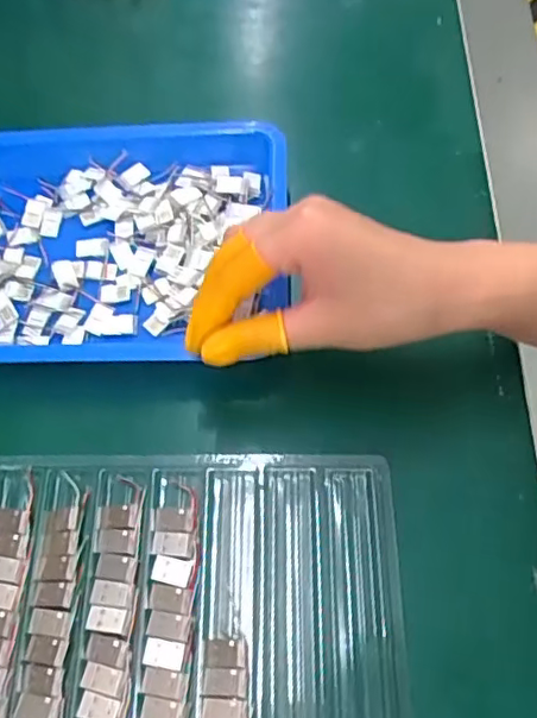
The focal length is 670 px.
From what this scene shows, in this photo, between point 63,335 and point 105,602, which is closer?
point 105,602

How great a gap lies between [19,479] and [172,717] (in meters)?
0.143

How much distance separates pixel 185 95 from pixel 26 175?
0.438 ft

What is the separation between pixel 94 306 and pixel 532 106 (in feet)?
4.633

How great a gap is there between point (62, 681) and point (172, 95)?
1.339 feet

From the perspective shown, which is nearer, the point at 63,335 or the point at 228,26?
the point at 63,335

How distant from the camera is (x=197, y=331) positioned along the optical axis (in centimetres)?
32.6

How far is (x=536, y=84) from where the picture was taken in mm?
1558

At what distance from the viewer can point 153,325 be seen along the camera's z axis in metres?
0.388

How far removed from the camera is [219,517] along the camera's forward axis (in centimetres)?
33.1

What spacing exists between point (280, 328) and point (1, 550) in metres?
0.177

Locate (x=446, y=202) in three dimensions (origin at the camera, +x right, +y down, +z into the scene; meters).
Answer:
(0.111, -0.098, 0.440)

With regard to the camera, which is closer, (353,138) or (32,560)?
(32,560)

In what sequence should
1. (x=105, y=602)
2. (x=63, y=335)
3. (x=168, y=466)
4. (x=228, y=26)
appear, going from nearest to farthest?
(x=105, y=602)
(x=168, y=466)
(x=63, y=335)
(x=228, y=26)

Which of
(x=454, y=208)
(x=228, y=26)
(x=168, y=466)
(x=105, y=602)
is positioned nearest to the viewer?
(x=105, y=602)

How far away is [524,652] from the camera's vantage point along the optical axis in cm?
30.4

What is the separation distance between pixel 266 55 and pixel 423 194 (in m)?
0.157

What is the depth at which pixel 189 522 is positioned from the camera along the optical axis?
32.7 cm

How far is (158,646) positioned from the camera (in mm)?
300

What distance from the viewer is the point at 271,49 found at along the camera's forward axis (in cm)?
49.8

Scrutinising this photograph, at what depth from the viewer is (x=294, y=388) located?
0.392m

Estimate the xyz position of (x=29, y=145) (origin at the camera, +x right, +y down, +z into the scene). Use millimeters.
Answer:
(-158, -140, 443)

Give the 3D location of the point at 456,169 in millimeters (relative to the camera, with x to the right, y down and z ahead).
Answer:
(119, -120, 448)
